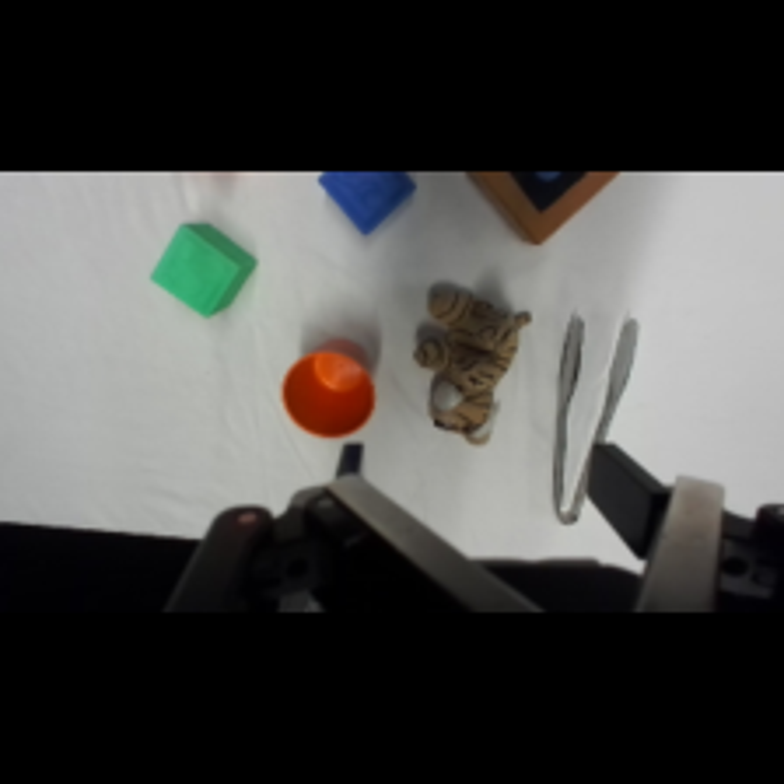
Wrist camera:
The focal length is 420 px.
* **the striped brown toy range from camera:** 38.6 centimeters
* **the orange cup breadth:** 8.9 centimeters
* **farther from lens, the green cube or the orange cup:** The orange cup
